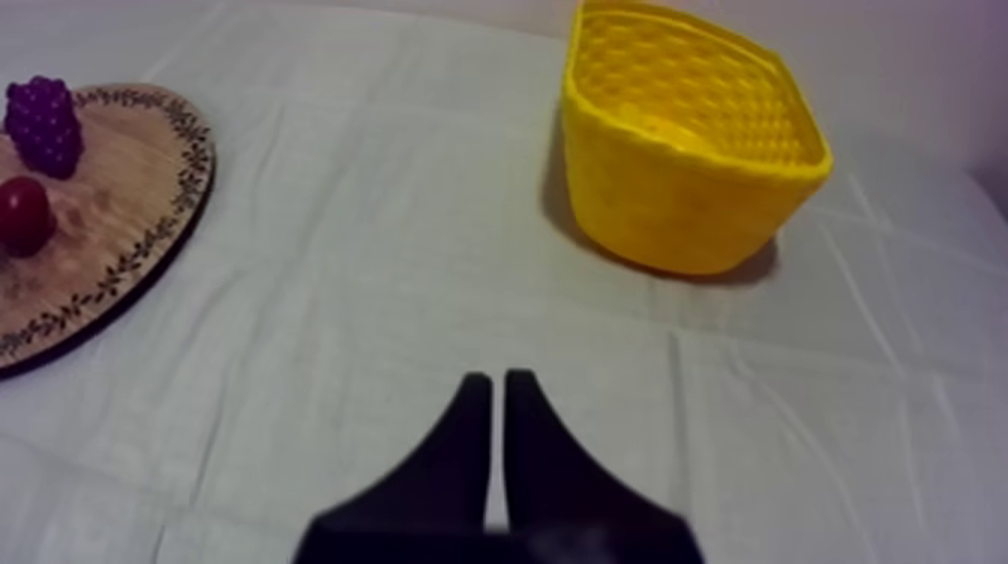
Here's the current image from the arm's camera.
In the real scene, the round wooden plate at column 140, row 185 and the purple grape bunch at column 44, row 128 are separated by 4.3 inches, point to point.
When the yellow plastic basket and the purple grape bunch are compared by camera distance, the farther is the yellow plastic basket.
